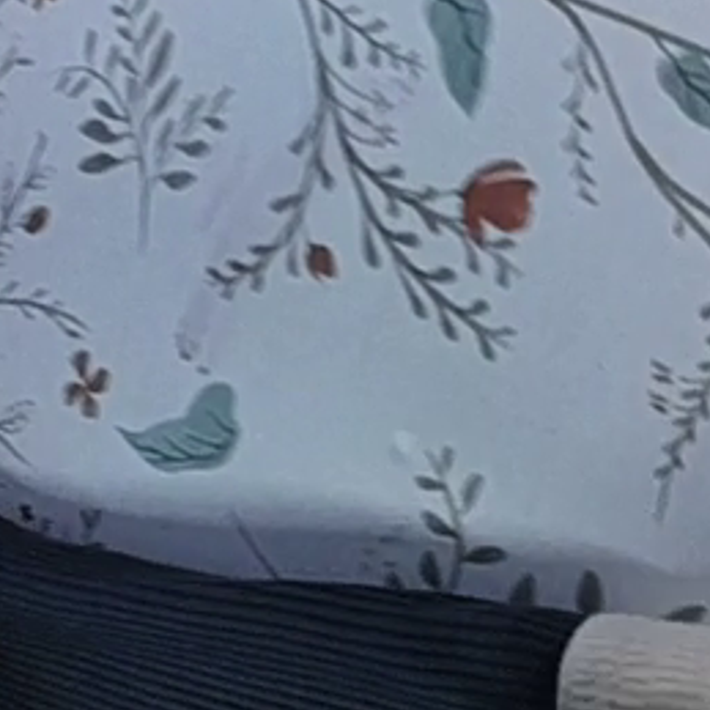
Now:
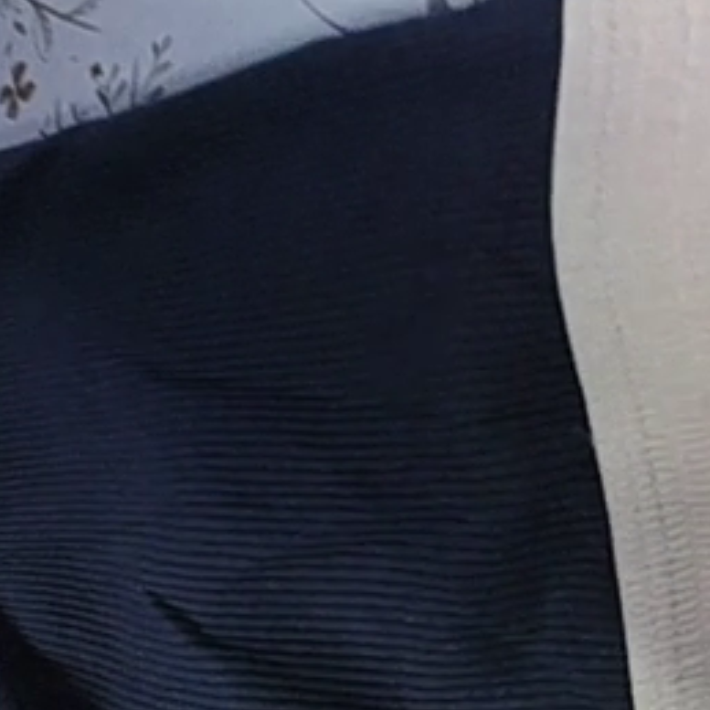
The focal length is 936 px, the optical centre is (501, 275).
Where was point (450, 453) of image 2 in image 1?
out of view
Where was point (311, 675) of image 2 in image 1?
out of view
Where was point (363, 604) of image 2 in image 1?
out of view
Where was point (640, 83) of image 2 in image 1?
out of view
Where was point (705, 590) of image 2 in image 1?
out of view
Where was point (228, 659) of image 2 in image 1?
out of view
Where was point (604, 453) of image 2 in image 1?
out of view
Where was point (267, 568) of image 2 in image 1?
out of view
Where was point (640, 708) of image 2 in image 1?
out of view
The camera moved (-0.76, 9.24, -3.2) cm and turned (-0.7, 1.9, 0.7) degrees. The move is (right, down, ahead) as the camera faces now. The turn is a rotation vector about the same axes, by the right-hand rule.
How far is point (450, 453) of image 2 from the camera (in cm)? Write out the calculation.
Match in image 1: out of view, so can't triangulate
Estimated depth ≈ 13.8 cm
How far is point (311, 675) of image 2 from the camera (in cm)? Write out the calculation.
Match in image 1: out of view, so can't triangulate
Estimated depth ≈ 14.2 cm
